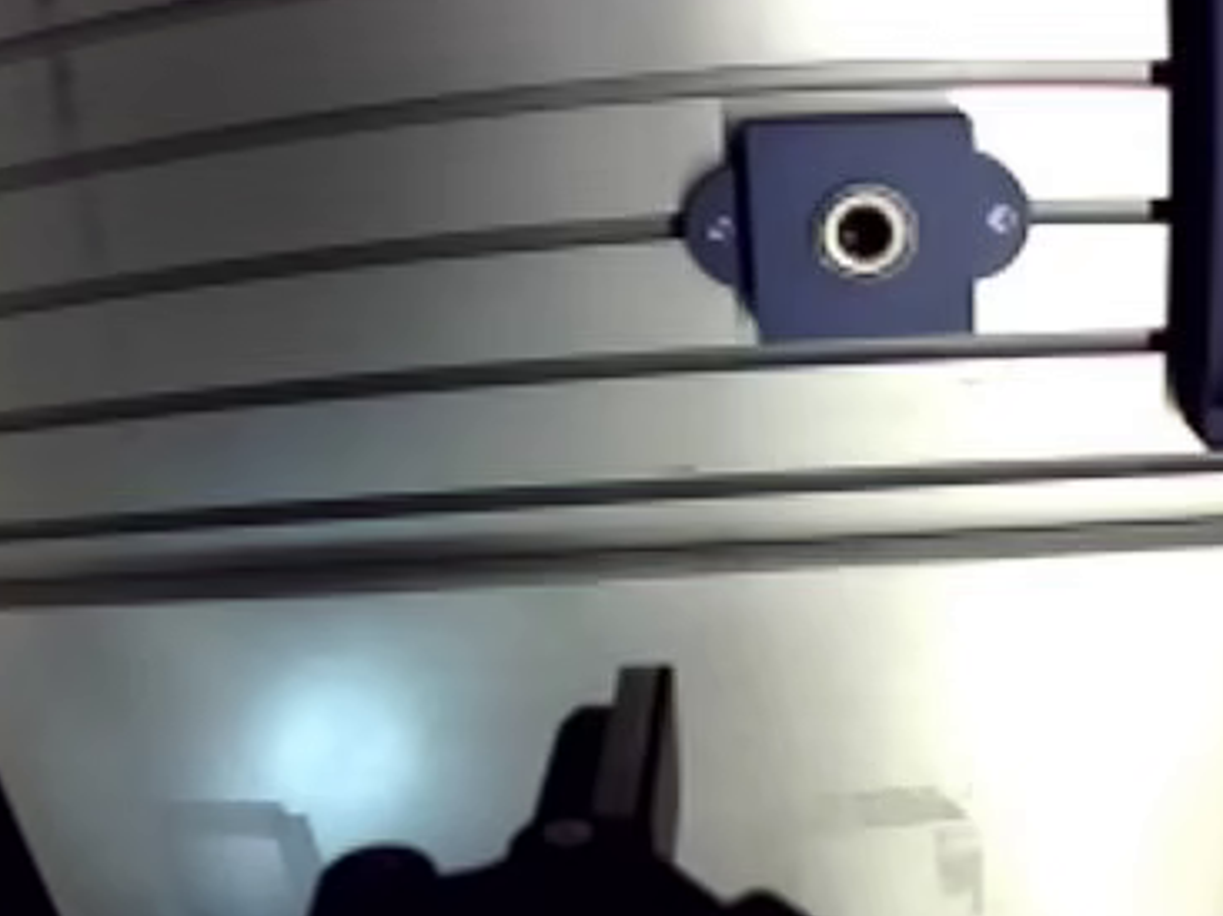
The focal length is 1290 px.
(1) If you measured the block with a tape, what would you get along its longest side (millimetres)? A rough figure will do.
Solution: 117 millimetres
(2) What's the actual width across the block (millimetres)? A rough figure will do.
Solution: 76 millimetres
